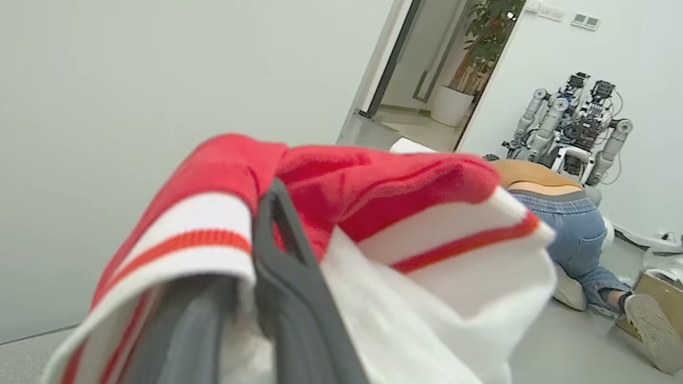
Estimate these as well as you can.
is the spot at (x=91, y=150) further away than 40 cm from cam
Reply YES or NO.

YES

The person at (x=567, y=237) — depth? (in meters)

about 2.092 m

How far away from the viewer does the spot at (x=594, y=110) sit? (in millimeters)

about 2878 mm

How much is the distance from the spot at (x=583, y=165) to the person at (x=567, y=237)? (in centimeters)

about 89.3 cm

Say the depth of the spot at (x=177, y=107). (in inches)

about 32.6 in

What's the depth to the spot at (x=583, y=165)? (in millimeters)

about 2836 mm

